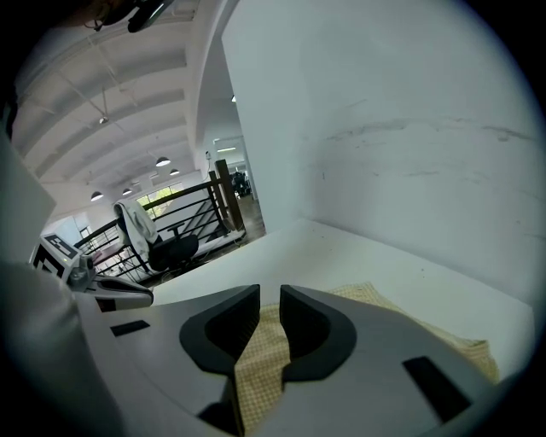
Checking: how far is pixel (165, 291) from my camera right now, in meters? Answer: 0.334 m from the camera.
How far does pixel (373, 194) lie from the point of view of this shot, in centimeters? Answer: About 27.9 cm.
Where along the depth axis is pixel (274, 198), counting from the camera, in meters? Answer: 0.709 m.
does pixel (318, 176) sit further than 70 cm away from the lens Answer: Nope.
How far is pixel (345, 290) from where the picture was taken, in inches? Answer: The camera is 9.7 in from pixel (345, 290).
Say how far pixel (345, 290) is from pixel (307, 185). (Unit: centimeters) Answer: approx 36.8 cm
